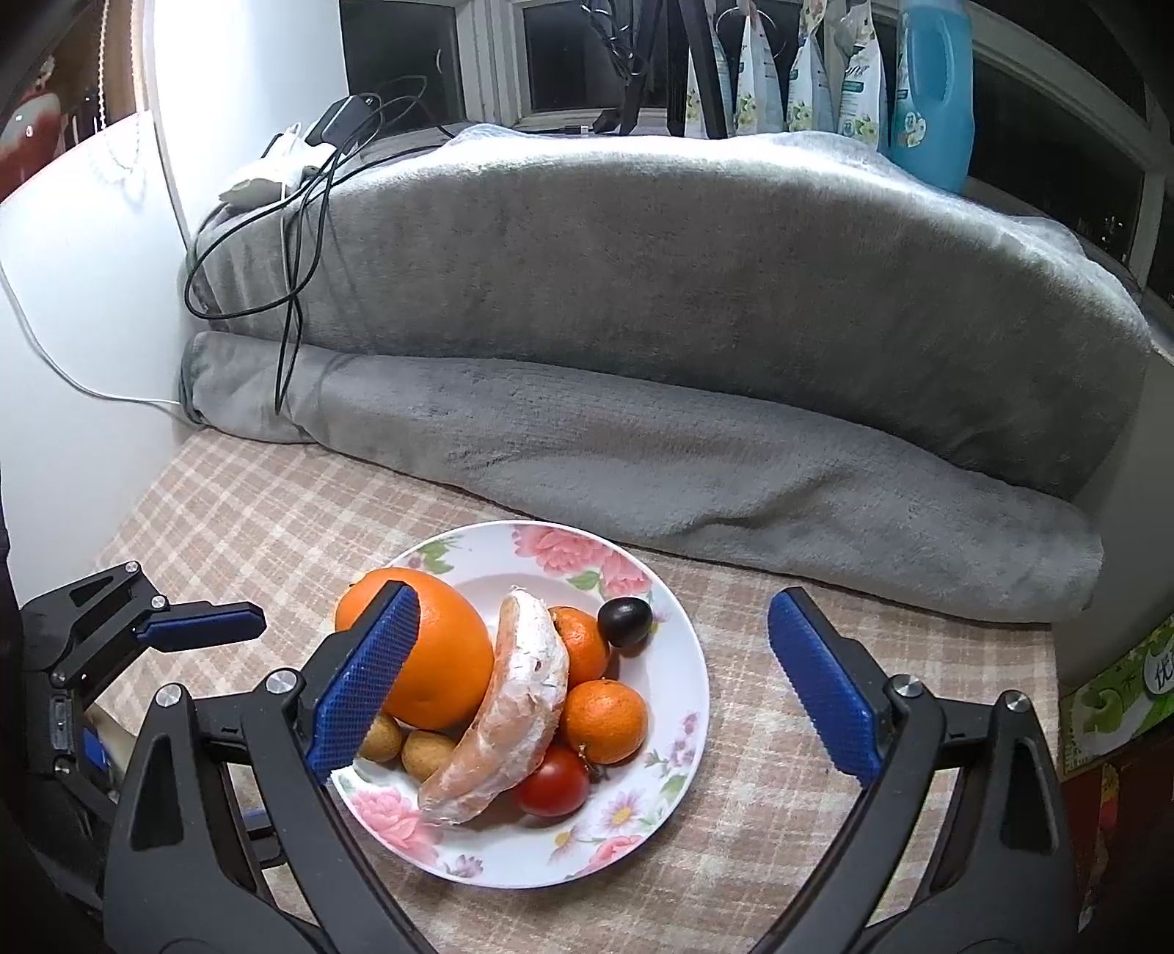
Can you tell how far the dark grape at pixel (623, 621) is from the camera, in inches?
around 7.3 in
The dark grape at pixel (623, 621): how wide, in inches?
around 0.9 in
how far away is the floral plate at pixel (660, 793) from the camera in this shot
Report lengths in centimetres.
around 13.9 cm
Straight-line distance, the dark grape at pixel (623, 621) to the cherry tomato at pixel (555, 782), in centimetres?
around 7.5 cm
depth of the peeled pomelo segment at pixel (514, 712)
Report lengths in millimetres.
around 139 mm
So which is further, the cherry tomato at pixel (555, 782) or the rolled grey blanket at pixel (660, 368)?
the rolled grey blanket
